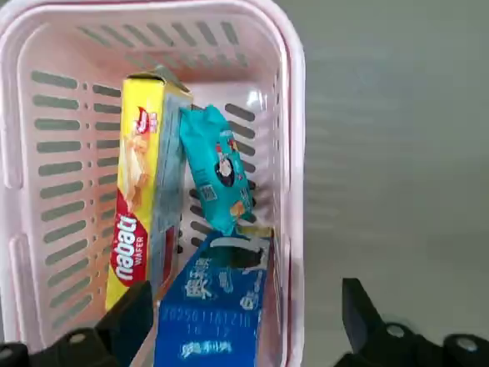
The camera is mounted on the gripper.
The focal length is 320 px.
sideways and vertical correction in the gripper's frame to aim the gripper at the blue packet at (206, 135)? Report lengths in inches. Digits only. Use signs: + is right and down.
[-1.9, -2.7]

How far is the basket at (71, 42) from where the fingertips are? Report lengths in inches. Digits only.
8.3

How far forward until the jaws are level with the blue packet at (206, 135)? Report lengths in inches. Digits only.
6.0

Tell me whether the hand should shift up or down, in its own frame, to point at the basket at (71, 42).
up

